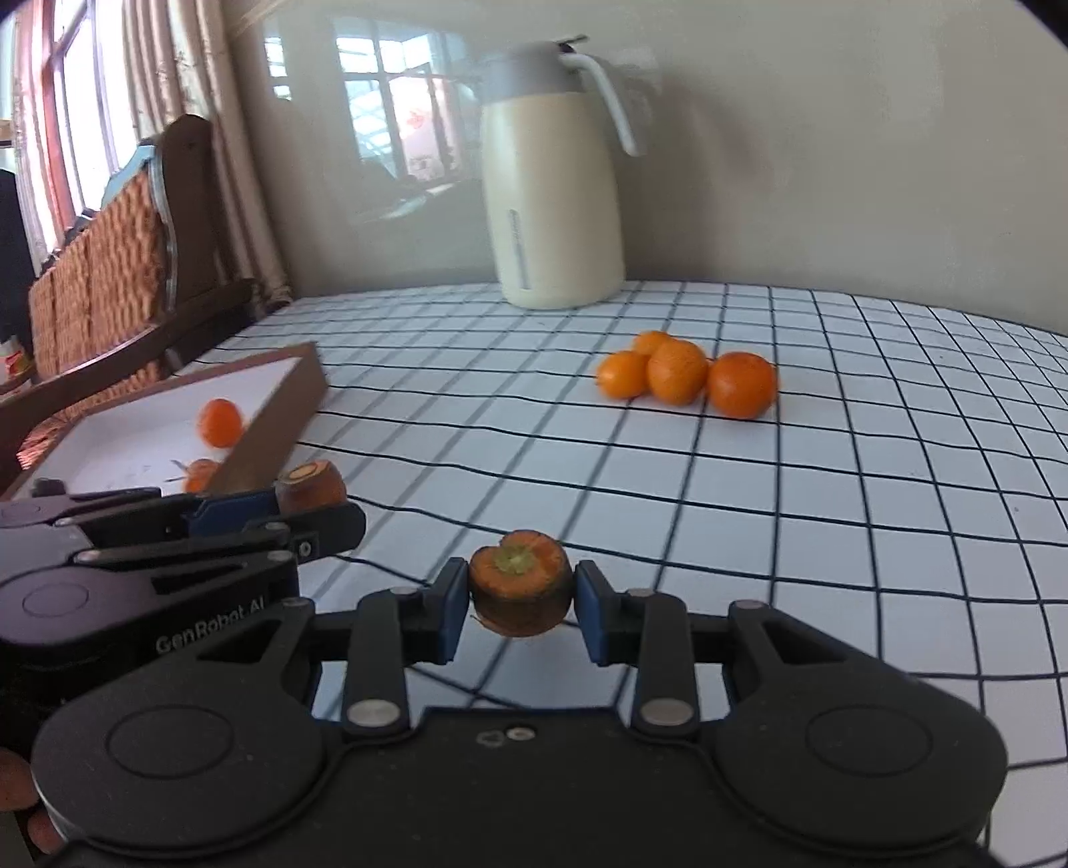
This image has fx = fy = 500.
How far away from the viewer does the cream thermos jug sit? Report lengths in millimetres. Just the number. 395
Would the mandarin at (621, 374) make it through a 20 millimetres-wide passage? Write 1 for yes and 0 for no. 0
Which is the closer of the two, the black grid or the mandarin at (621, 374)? black grid
